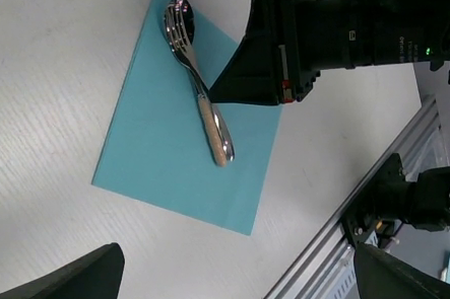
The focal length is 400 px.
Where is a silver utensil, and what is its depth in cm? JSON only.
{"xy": [179, 14], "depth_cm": 36.3}
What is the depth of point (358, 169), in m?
0.627
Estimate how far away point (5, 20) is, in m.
0.284
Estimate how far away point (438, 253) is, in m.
0.875
